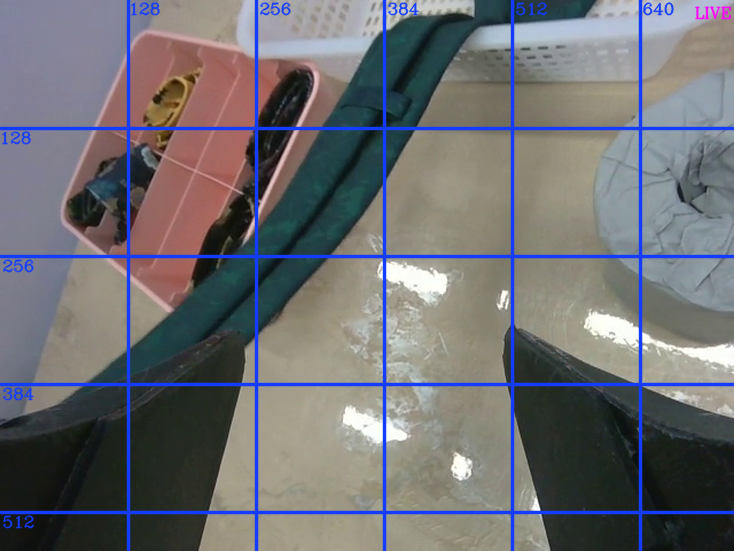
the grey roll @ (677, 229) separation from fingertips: 13.5cm
